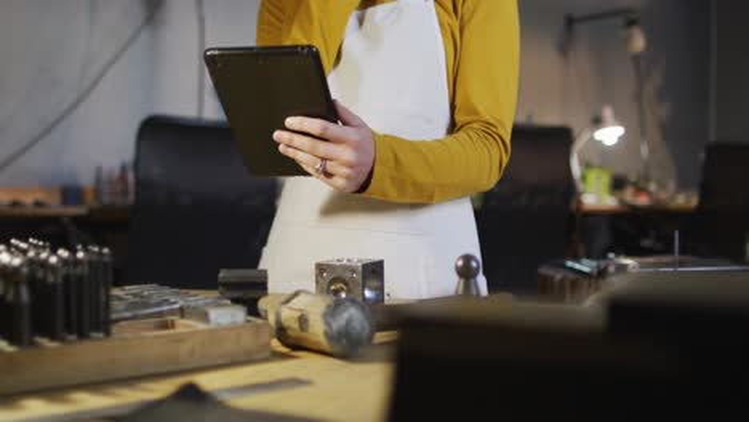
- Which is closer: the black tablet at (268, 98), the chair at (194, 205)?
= black tablet
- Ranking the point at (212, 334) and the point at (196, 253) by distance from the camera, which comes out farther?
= point at (196, 253)
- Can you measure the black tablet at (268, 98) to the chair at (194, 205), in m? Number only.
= 1.11
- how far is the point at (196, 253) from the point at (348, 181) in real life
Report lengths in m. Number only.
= 1.13
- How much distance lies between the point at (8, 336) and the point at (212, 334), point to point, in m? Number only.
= 0.23
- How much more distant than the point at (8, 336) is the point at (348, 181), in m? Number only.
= 0.37
